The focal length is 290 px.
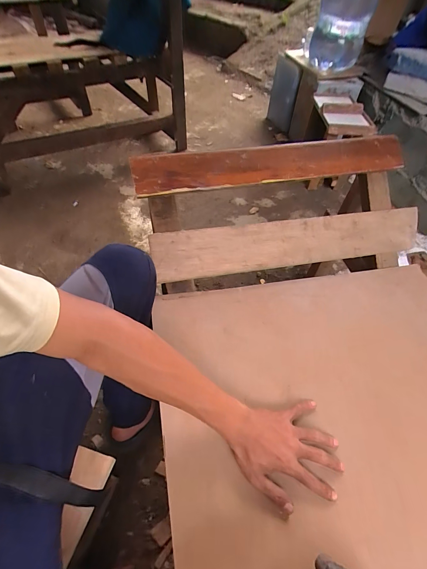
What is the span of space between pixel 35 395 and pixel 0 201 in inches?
47.87

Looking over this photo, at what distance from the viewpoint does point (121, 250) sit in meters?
0.487

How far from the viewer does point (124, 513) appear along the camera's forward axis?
2.163 feet

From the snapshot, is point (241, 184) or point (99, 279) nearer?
point (99, 279)

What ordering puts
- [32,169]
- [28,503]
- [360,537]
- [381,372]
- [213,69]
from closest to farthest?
1. [28,503]
2. [360,537]
3. [381,372]
4. [32,169]
5. [213,69]

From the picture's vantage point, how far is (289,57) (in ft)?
4.838

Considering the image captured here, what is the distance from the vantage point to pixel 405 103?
134.2 centimetres

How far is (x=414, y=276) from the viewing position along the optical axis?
65.2 centimetres

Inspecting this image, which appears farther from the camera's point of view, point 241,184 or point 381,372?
point 241,184

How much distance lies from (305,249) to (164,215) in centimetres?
31.7

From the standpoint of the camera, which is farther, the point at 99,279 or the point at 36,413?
the point at 99,279

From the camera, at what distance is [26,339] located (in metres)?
0.278

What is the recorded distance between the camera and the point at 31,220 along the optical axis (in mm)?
1233

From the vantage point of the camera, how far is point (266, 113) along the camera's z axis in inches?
79.21

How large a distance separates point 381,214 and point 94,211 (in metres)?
1.061

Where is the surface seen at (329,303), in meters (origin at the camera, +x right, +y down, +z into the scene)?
(0.251, 0.040, 0.635)

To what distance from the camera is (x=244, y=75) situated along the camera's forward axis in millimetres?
2184

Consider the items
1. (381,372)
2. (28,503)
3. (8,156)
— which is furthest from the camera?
(8,156)

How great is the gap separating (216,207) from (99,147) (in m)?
0.735

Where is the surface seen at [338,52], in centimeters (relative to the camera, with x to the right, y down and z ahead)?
(66.6, -123.2, 156.0)

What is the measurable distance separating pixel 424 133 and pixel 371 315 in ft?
3.684

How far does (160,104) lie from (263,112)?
71.1 cm

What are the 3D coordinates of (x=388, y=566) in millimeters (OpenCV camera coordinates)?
(231, 372, 388)
